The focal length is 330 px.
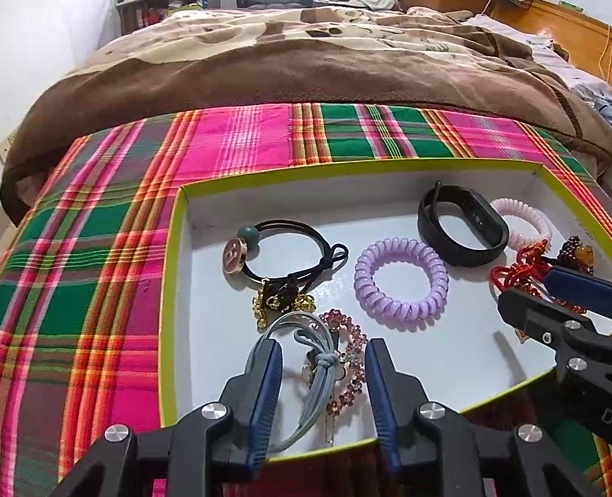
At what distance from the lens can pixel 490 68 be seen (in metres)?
0.79

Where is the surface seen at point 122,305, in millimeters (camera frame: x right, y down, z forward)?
(-104, 31, 164)

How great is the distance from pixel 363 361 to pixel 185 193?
136mm

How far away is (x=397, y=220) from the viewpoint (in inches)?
8.15

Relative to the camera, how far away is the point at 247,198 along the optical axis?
196 mm

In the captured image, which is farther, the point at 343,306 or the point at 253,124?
the point at 253,124

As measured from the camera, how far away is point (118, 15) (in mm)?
1696

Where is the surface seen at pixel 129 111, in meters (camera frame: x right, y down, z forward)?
(-0.345, -0.267, 0.537)

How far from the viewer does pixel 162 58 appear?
63.3 centimetres

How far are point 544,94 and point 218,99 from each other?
0.87m

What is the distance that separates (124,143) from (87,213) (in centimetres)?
10.5

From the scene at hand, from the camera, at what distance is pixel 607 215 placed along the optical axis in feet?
0.76

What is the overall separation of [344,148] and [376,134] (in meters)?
0.04

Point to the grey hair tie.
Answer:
[328, 358]

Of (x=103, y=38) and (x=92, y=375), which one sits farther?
(x=103, y=38)

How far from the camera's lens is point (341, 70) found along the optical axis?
62.0 cm

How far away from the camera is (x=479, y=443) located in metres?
0.06

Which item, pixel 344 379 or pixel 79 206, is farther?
pixel 79 206
